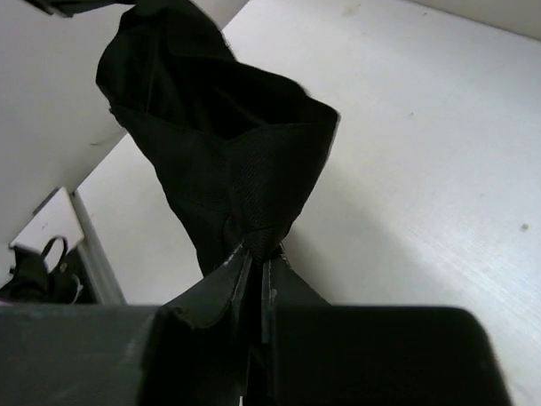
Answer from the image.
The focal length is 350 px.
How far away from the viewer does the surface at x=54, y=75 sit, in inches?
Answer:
27.1 inches, roughly.
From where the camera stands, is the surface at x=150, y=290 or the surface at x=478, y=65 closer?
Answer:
The surface at x=478, y=65 sits closer.
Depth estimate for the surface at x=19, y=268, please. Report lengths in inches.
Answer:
That's 22.4 inches.
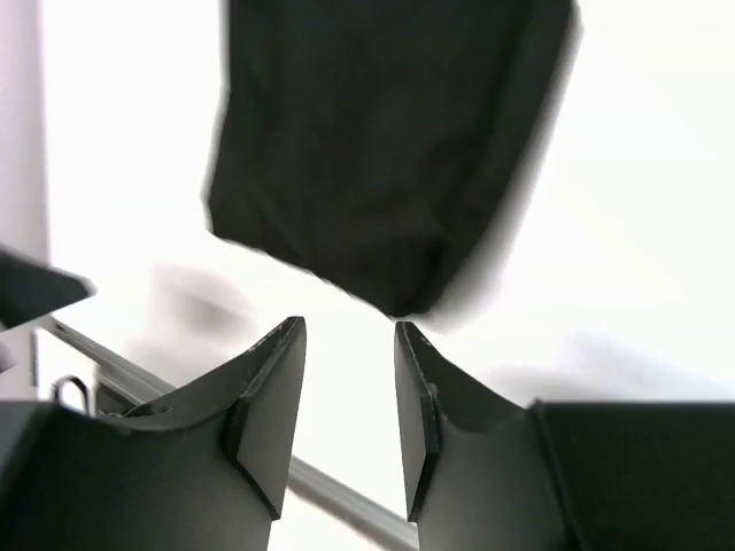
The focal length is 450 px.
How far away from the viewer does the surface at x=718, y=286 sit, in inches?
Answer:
8.5 inches, roughly.
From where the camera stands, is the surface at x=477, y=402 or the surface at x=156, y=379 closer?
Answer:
The surface at x=477, y=402 sits closer.
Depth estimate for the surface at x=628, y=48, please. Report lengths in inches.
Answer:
That's 9.0 inches.
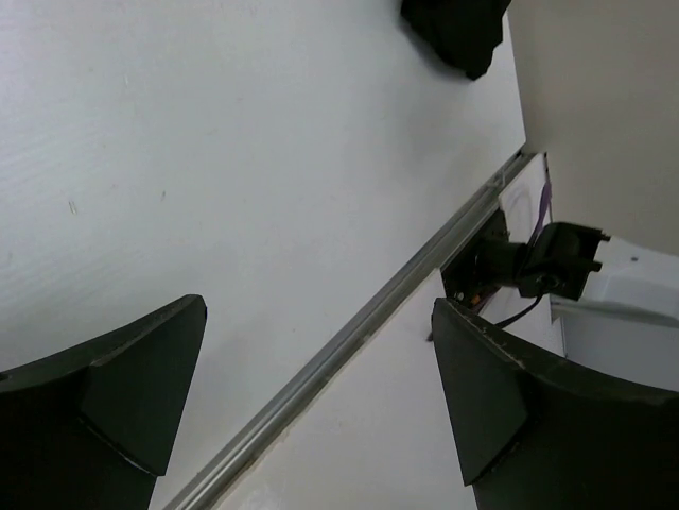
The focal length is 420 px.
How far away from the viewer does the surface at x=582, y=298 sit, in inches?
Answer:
18.4 inches, roughly.
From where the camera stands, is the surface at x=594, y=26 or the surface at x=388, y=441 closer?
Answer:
The surface at x=388, y=441 sits closer.
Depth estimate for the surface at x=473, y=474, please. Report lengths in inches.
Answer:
That's 4.1 inches.
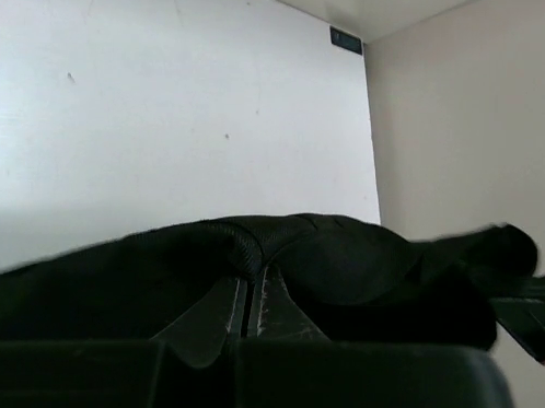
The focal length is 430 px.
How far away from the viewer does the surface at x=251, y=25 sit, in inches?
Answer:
25.4 inches, roughly.
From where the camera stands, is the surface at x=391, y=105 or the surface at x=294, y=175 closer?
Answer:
The surface at x=294, y=175 sits closer.
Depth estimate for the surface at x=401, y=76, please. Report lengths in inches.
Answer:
That's 33.1 inches.
